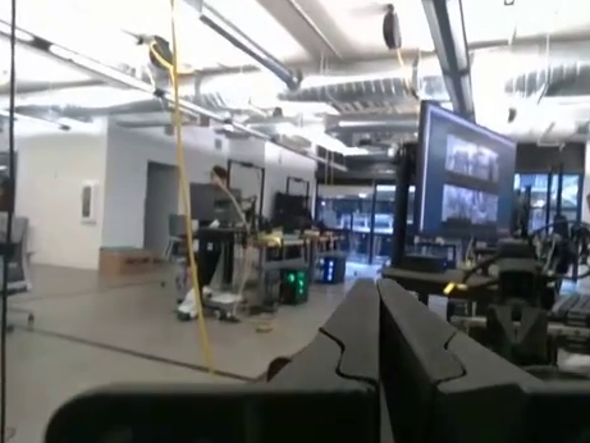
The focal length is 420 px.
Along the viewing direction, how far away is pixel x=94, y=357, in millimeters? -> 3375
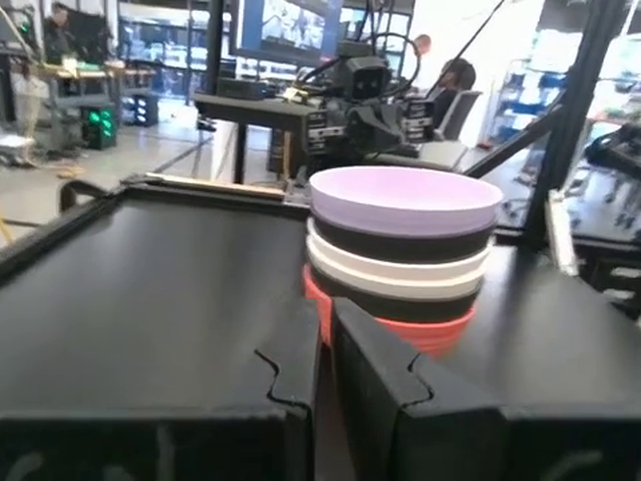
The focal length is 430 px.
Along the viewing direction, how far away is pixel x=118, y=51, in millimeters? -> 4760
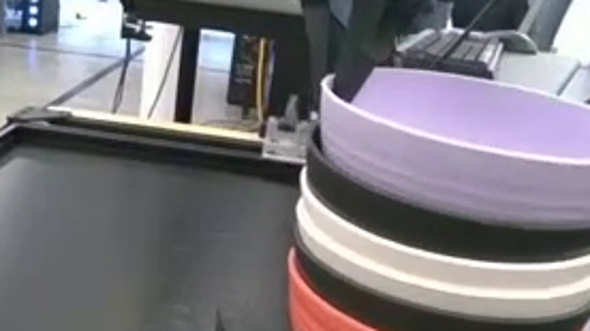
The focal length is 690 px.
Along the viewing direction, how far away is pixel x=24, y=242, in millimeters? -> 520
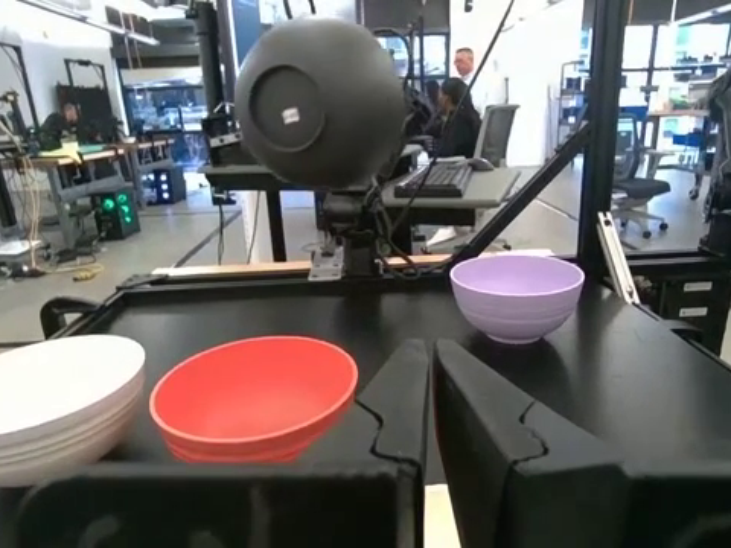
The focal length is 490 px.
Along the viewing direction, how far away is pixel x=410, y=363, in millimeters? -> 90
